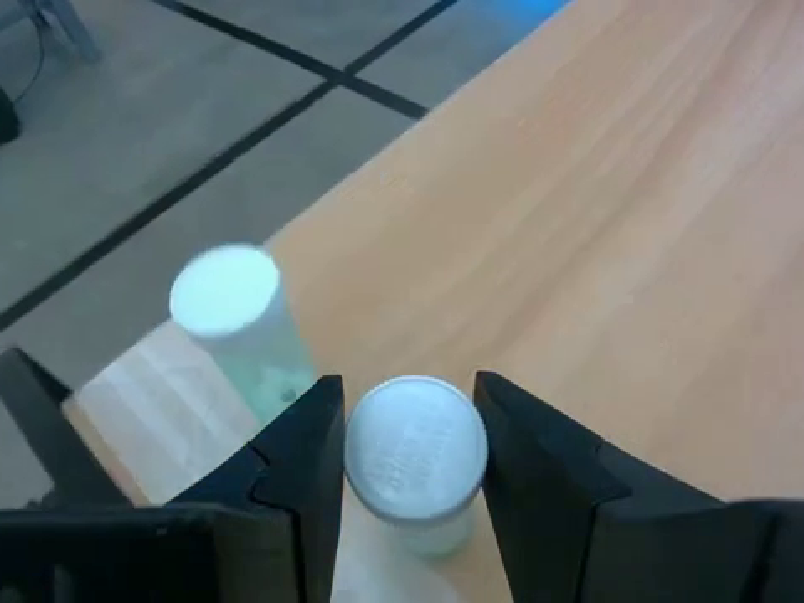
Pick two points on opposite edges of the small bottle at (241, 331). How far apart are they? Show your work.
True span: about 2.1 cm
Opposite edges: (213, 355), (284, 296)
Span in pixels = sqrt((284 - 213)^2 + (355 - 296)^2) = 92 px
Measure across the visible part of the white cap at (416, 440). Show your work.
True span: about 2.5 cm
Opposite edges: (416, 376), (416, 521)
Span in pixels = 521 - 376 = 145 px
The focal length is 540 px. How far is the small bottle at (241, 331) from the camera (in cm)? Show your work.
Distance = focal length * true span / span in pixels = 540 * 2.1 / 92 = 12.3 cm
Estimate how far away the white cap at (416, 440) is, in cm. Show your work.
Distance = focal length * true span / span in pixels = 540 * 2.5 / 145 = 9.3 cm
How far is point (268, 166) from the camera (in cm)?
168.8
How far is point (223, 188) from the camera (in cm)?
166.9
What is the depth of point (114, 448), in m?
0.17
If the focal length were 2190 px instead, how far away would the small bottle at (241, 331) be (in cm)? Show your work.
Distance = focal length * true span / span in pixels = 2190 * 2.1 / 92 = 50.0 cm
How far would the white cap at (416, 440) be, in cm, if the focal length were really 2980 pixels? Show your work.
Distance = focal length * true span / span in pixels = 2980 * 2.5 / 145 = 51.4 cm
